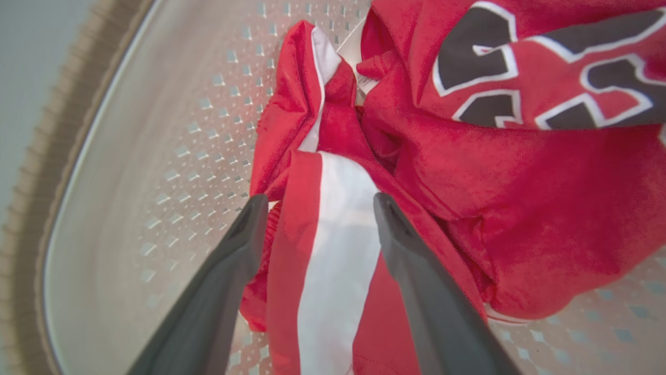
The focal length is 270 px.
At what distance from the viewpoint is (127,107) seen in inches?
4.13

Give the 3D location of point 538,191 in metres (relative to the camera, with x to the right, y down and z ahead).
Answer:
(0.098, 0.002, 0.126)

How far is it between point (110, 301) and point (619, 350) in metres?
0.219

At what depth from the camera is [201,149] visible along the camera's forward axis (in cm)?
15.8

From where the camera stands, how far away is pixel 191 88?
0.129 m

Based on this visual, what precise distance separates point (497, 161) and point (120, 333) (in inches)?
7.49

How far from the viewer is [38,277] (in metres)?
0.095

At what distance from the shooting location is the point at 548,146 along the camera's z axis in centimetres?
11.8

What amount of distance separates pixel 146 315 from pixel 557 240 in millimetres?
199

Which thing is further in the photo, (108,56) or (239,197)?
(239,197)

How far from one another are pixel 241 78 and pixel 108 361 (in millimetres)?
150

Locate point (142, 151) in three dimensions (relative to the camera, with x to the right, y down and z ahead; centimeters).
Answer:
(-8.8, -1.7, 12.2)

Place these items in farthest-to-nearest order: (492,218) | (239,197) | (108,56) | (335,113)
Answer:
(239,197) → (335,113) → (492,218) → (108,56)

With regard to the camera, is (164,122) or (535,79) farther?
(164,122)

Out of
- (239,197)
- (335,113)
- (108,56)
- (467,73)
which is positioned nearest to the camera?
(108,56)

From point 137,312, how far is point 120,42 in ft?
0.394

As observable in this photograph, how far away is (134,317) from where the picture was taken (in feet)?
0.411

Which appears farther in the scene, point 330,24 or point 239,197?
point 239,197

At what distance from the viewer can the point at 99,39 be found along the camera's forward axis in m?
0.085

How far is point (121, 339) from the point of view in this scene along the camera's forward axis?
0.378 ft

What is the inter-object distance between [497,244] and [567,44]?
9.2 cm

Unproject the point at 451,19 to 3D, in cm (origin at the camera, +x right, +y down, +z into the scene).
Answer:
(5.6, -7.8, 12.2)

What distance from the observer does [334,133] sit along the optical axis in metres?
0.168
